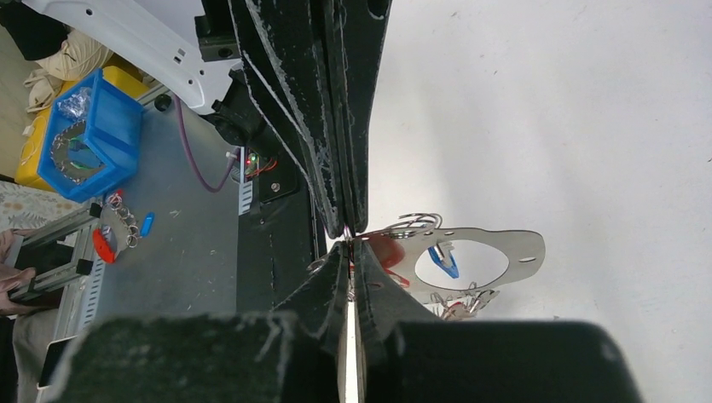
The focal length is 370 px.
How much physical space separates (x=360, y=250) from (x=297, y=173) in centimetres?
44.5

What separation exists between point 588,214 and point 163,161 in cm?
73.5

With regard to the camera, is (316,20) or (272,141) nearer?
(316,20)

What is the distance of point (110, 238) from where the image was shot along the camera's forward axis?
71.9 centimetres

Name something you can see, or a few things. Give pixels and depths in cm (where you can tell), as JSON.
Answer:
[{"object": "red-tagged key", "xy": [388, 250]}, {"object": "blue bin", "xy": [87, 135], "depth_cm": 69.0}, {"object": "blue-tagged key", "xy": [439, 261]}]

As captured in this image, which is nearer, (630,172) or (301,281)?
(630,172)

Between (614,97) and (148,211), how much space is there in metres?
0.753

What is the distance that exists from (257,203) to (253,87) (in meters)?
0.434

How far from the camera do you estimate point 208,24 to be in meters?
0.158

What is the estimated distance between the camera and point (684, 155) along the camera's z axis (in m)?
0.346

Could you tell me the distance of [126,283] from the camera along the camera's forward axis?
2.139 ft

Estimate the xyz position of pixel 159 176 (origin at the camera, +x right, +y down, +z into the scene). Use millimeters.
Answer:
(-390, -49, 728)

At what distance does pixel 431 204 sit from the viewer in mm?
445

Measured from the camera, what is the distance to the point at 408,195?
46.3cm

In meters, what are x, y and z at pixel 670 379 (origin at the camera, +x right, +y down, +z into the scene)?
(0.253, 0.144, 0.293)

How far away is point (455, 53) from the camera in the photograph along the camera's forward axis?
51.3 cm

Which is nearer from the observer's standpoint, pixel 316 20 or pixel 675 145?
pixel 316 20

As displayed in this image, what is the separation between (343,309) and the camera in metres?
0.081
